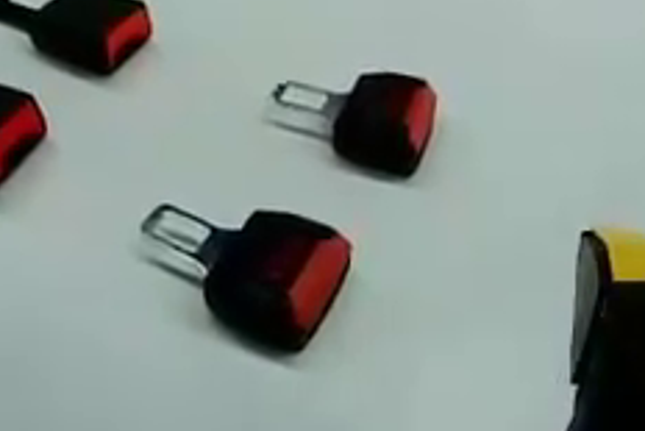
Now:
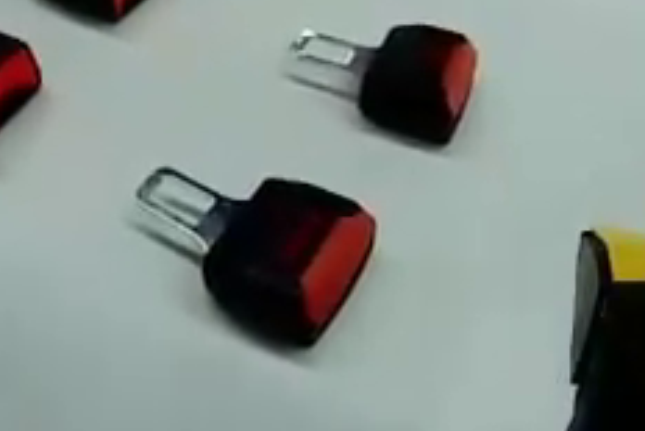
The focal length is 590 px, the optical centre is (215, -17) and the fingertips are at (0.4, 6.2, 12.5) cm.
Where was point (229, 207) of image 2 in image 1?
[223, 236]
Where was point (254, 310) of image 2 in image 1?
[249, 322]
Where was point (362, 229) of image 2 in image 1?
[340, 251]
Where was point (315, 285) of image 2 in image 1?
[301, 298]
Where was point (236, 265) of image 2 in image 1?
[233, 283]
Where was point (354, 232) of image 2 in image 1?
[332, 254]
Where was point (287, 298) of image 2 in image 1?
[278, 309]
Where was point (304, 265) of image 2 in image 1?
[291, 282]
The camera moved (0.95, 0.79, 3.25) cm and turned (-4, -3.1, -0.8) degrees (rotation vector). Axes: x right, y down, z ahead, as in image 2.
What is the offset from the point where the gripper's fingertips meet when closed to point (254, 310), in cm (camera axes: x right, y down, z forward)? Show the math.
Match in image 1: (249, 322)
Lens distortion: too large to triangulate
Depth: about 17.4 cm
Right of the camera: about 1.3 cm
Down from the camera: about 10.9 cm
Offset = (right, down, depth) - fingertips = (1.3, 10.9, 17.4) - (0.4, 6.2, 12.5) = (0.9, 4.7, 4.9) cm
If I closed now, would that point be between the fingertips? no
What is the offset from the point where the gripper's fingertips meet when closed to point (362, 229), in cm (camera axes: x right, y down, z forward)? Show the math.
Match in image 1: (340, 251)
Lens distortion: too large to triangulate
Depth: about 19.0 cm
Right of the camera: about 5.2 cm
Down from the camera: about 8.7 cm
Offset = (right, down, depth) - fingertips = (5.2, 8.7, 19.0) - (0.4, 6.2, 12.5) = (4.8, 2.5, 6.5) cm
If I closed now, would that point be between the fingertips? no
